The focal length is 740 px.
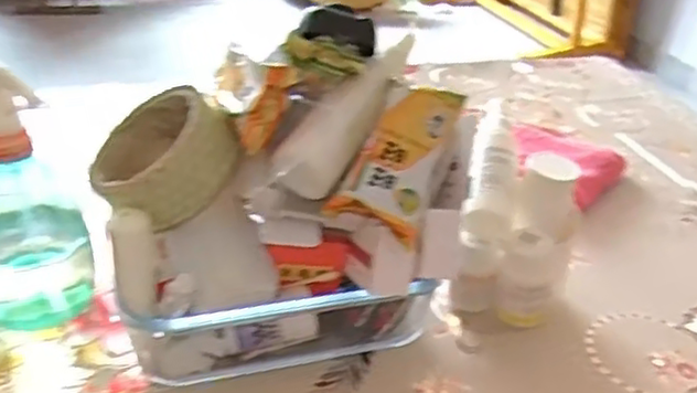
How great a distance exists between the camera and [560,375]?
19.07 inches

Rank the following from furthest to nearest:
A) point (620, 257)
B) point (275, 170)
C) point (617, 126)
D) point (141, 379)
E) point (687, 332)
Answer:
point (617, 126) → point (620, 257) → point (687, 332) → point (141, 379) → point (275, 170)

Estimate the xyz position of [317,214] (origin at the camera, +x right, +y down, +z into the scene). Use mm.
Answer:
(-19, 11, 445)

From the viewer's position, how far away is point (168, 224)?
0.431 metres

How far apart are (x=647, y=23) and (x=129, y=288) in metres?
2.294

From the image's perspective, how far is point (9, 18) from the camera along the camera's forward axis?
7.619ft

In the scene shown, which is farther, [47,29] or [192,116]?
[47,29]

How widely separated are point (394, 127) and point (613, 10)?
205.0 centimetres

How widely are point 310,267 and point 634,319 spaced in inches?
9.65

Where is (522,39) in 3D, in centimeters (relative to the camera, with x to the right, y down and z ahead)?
(59.5, -53.9, 253.8)

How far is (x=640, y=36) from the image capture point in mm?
2380

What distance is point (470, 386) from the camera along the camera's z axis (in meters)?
0.474

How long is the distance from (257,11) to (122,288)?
2.278 metres

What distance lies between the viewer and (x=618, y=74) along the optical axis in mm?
934

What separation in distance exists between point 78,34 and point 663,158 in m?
2.068

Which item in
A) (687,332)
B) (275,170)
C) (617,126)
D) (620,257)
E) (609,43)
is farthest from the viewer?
(609,43)

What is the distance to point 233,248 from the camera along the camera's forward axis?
1.443 feet

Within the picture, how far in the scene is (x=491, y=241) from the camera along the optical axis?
20.10 inches

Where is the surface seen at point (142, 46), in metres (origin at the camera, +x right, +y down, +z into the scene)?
(-0.666, -0.484, 2.399)

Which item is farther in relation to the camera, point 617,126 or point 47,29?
point 47,29

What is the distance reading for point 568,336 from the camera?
1.704 feet

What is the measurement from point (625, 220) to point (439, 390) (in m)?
0.278

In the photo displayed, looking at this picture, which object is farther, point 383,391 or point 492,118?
point 492,118
